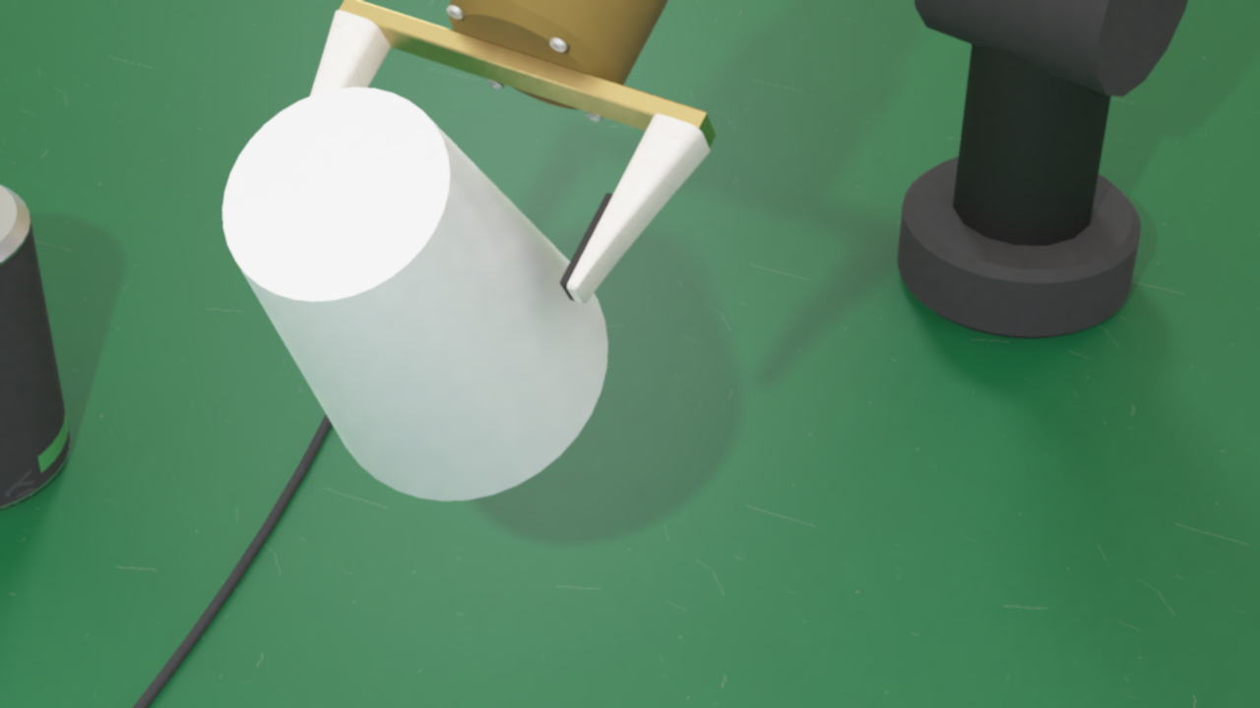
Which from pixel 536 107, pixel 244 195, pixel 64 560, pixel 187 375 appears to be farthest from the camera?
pixel 536 107

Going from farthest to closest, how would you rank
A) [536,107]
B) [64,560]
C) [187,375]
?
[536,107]
[187,375]
[64,560]

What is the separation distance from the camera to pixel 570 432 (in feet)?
2.112

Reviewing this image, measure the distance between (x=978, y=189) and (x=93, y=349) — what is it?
14.53 inches

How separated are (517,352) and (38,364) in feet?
0.896

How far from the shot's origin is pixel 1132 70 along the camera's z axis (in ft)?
2.824

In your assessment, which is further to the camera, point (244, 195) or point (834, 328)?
point (834, 328)

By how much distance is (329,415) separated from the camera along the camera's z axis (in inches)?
25.05

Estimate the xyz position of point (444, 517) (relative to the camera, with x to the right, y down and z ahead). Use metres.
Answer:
(-0.069, 0.061, 0.825)

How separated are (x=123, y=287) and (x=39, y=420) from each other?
0.135 metres

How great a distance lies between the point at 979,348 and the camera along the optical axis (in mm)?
913

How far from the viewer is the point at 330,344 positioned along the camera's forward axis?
1.885 feet

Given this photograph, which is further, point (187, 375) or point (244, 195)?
point (187, 375)

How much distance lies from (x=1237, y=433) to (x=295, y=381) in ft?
1.230

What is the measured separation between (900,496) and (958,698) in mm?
106

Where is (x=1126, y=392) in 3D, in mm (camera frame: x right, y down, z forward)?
(200, 16, 890)

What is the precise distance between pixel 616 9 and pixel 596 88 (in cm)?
2.3

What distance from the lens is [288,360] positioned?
0.901 meters

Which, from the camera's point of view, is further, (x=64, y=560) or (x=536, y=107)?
(x=536, y=107)

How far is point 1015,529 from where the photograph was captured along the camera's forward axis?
82.3 centimetres

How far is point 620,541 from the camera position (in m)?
0.815

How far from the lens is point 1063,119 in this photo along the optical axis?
0.875m

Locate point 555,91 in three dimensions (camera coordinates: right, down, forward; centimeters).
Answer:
(-2.1, -7.5, 62.9)
